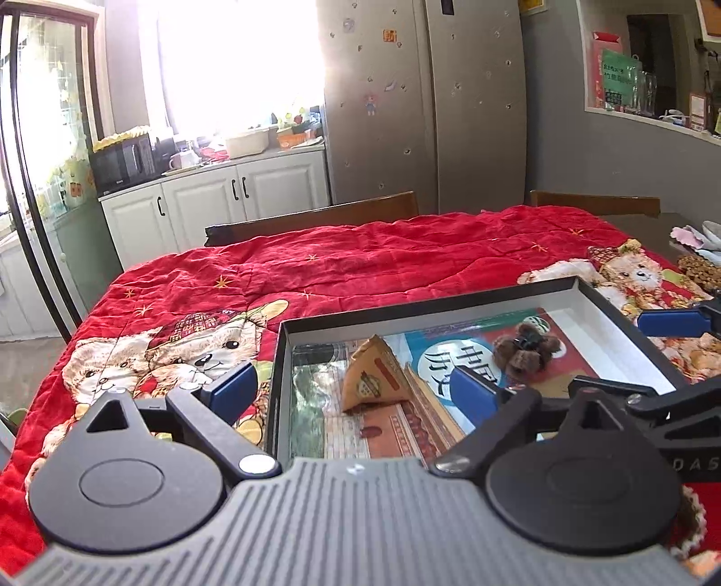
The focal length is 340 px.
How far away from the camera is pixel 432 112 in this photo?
122.4cm

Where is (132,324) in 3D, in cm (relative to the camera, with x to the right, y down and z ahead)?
(-30.1, 5.0, 37.5)

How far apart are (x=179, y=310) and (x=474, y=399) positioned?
0.39 m

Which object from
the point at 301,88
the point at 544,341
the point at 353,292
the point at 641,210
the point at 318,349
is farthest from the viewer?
the point at 301,88

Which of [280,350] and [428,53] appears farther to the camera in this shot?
[428,53]

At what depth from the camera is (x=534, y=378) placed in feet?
0.81

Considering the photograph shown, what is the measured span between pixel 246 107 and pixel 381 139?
1.10 m

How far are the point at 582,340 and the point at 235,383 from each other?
31.1cm

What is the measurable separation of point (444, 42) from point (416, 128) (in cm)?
41.3

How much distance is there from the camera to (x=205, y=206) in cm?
163.4

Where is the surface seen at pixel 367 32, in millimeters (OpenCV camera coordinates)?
(41, -986, 1031)

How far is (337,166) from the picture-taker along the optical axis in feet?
4.26

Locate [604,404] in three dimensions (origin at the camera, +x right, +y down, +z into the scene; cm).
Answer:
(7.2, 3.4, 7.4)

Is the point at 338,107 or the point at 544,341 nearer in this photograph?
the point at 544,341

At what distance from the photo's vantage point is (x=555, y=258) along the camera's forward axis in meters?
0.42

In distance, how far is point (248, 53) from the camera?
5.386 feet

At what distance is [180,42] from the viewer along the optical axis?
1.51 m

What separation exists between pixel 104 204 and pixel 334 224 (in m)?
1.67

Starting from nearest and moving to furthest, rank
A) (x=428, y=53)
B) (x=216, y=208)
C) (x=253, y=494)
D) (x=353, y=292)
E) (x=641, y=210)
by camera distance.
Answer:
(x=253, y=494) → (x=353, y=292) → (x=641, y=210) → (x=428, y=53) → (x=216, y=208)

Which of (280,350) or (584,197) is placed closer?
(280,350)

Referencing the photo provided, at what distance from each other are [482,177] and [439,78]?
0.48 m

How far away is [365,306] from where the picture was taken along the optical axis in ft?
1.23

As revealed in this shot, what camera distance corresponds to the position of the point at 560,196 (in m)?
0.71
